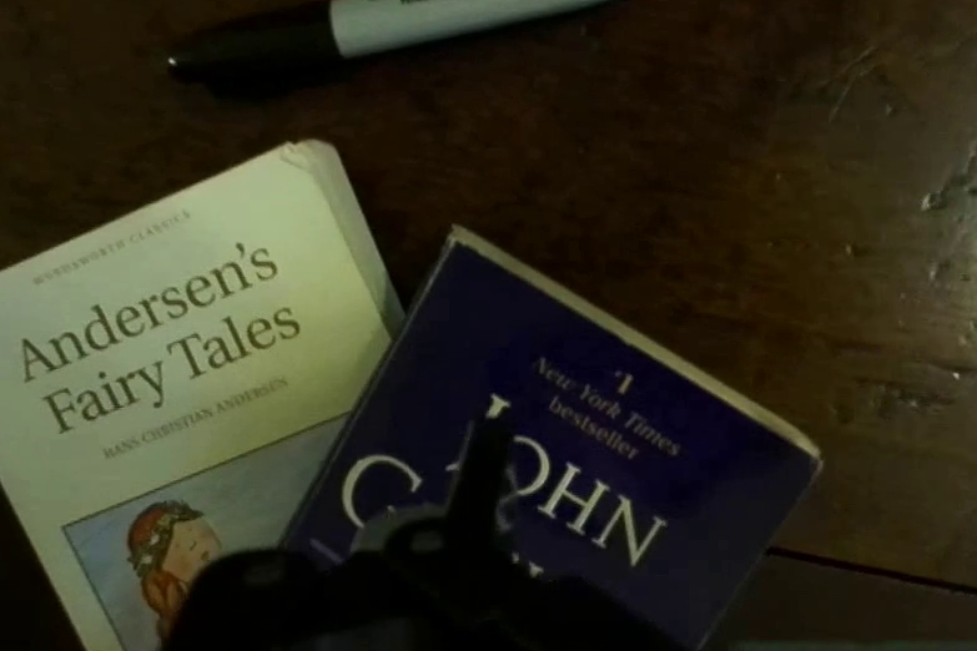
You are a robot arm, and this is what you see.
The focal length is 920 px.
Q1. What is the maximum extent of the black cap?
A1. 2 in

Q2. camera to the top book at column 159, row 357 distance pls
A2. 10 in

Q3. is the black cap thinner than 2 in across
Yes or no?
A3. Yes

Q4. Which is nearest the camera out of the blue book at column 664, row 469 and the black cap?
A4. The blue book

